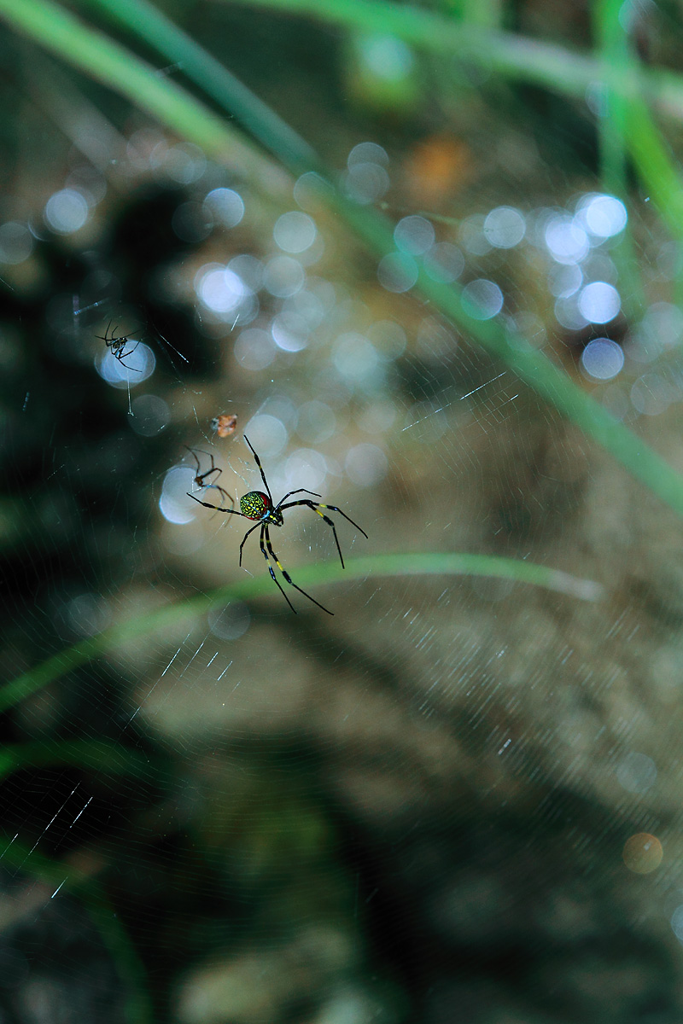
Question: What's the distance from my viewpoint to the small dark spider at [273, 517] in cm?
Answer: 19.7

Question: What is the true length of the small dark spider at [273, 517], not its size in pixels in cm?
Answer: 5.8

